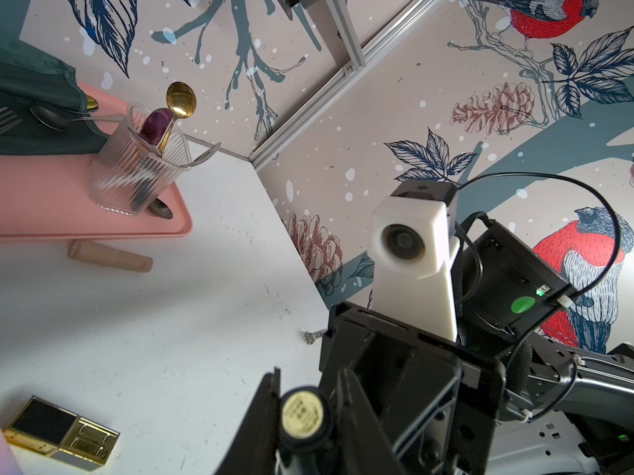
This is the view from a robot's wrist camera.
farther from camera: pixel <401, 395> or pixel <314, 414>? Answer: Pixel <401, 395>, by depth.
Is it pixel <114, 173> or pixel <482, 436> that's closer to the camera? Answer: Pixel <482, 436> is closer to the camera.
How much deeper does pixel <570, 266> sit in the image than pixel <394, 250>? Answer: I'd say 477 mm.
